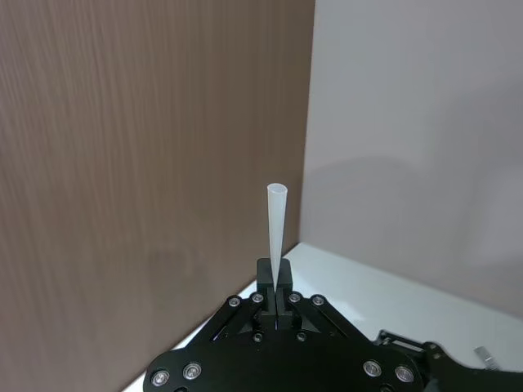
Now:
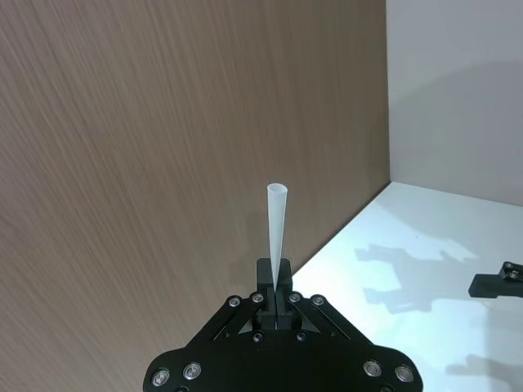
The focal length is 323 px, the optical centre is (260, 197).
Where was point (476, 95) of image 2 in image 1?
[376, 180]
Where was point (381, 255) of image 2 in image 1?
hidden
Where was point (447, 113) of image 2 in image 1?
[353, 190]
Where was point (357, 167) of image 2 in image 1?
hidden
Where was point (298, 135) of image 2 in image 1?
[226, 186]
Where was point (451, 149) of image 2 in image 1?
[353, 220]
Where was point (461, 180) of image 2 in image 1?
[358, 249]
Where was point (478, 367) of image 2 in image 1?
out of view
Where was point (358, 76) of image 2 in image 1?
[285, 143]
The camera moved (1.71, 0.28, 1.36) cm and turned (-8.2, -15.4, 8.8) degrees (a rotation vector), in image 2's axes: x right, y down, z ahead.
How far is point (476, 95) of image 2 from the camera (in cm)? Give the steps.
In image 1: (376, 180)
Lens distortion: small
With the camera's turn undone = (376, 180) rotated by (8.2, 15.4, -8.8) degrees = (483, 98)
Shift in x = 483 - 476 = 7 px, too small to triangulate
Depth by eye: about 54.3 cm
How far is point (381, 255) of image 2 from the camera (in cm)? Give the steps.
In image 1: hidden, so can't triangulate
Depth by eye: about 59.0 cm
